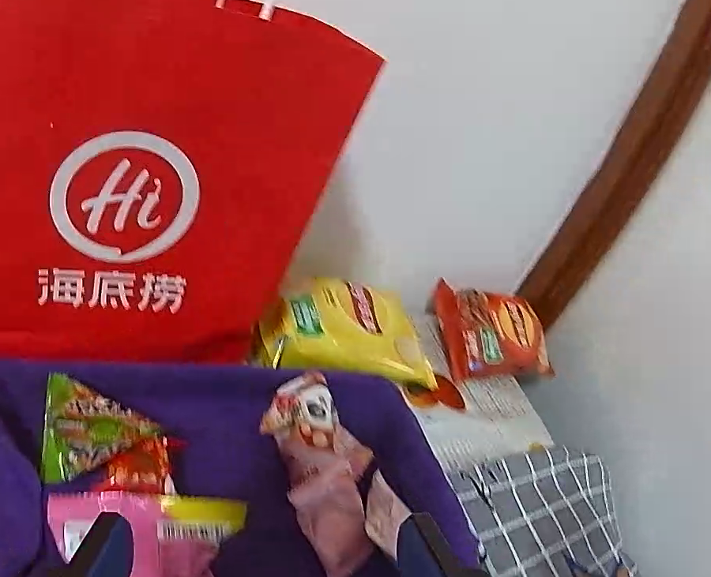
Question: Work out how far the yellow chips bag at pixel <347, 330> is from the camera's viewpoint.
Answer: approximately 0.433 m

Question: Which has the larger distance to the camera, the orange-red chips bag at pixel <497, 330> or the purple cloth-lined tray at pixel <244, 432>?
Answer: the orange-red chips bag

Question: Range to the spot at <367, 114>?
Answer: approximately 0.433 m

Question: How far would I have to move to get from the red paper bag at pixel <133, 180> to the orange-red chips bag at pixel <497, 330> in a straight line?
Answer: approximately 0.459 m

